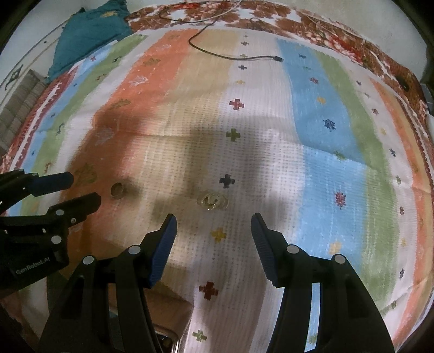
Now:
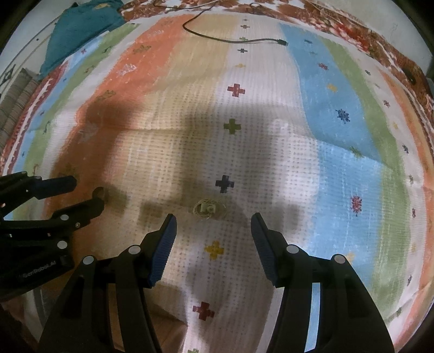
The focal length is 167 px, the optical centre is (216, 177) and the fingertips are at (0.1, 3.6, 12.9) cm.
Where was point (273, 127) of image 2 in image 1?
[267, 135]
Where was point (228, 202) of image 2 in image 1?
[230, 195]
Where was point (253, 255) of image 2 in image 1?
[251, 239]
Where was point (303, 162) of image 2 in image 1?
[291, 163]
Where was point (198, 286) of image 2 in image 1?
[204, 267]
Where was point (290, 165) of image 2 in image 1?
[280, 165]
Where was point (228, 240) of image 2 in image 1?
[230, 226]
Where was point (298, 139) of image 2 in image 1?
[287, 145]
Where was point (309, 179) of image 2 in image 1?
[296, 177]
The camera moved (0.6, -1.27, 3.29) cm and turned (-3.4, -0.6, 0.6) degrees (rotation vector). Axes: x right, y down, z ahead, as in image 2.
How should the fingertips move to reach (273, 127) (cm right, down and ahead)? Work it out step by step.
Match in image 1: (267, 135)
Lens distortion: small
Without the rotation = (267, 135) rotated by (3.4, 0.6, -0.6) degrees = (269, 124)
Disparity in x = 269 - 273 = -4 px, too small to triangulate
Estimated depth: about 14.8 cm
Right of the camera: about 5.4 cm
Down from the camera: about -4.8 cm
Offset = (right, down, depth) - fingertips = (5.4, -4.8, 14.8) - (0.1, 3.6, 12.9) = (5.3, -8.4, 1.9) cm
Between the fingers? no
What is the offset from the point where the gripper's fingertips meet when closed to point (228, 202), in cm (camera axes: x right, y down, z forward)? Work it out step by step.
Match in image 1: (230, 195)
Lens distortion: small
Without the rotation = (230, 195) rotated by (3.4, 0.6, -0.6) degrees = (232, 185)
Disparity in y = 185 - 202 = -17 px
Pixels from centre = 185 - 177 = 8 px
Depth = (focal length * move down - pixels from centre * move ahead) / disparity = (167 * (-1.27) - 8 * 3.29) / (-17) = (-212.09 - 26.32) / (-17) = -238.41 / (-17) = 14.0 cm
Right of the camera = (x - centre x) * depth / focal length = (228 - 216) * 14.0 / 167 = 1.0 cm
Down from the camera = (y - centre y) * depth / focal length = (202 - 177) * 14.0 / 167 = 2.1 cm
Offset = (right, down, depth) - fingertips = (1.0, 2.1, 14.0) - (0.1, 3.6, 12.9) = (0.9, -1.5, 1.1) cm
Between the fingers? maybe
